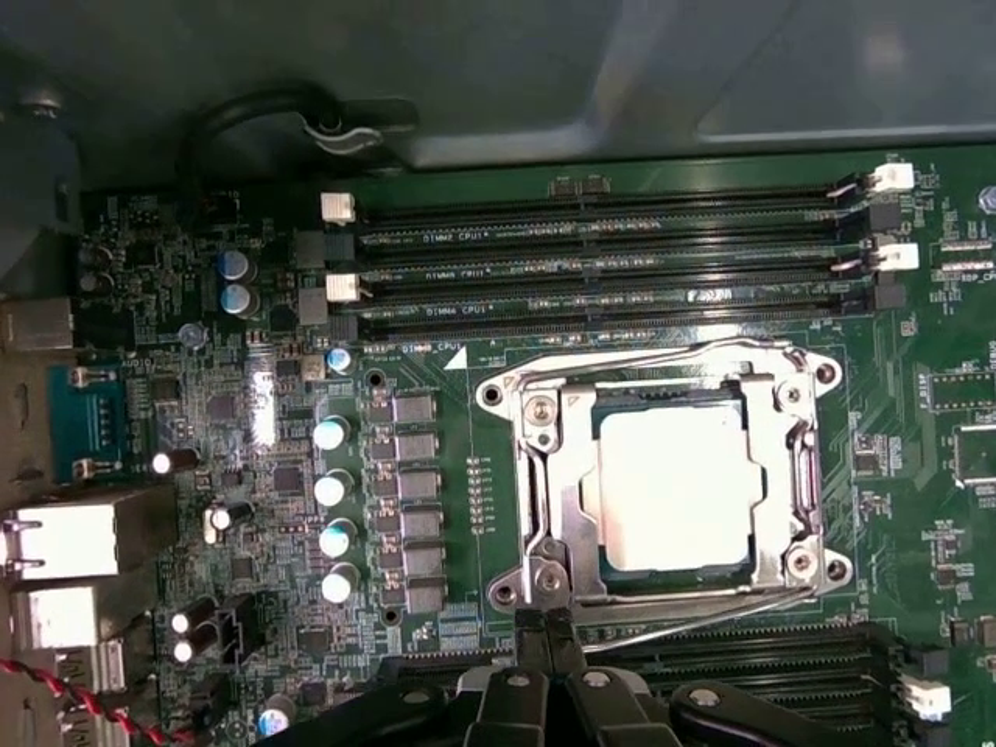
To reach the thin silvery windowed cpu cover seen at (x=774, y=475), does the green circuit board seen at (x=469, y=515) need to go left or right, judging by the image? Right.
Toward which side of the frame must the small flat square silvery-topped cpu be moved to get to the green circuit board seen at (x=469, y=515)? Say left or right. Left.
Is the small flat square silvery-topped cpu narrower than 1.9 cm or not? Nope.
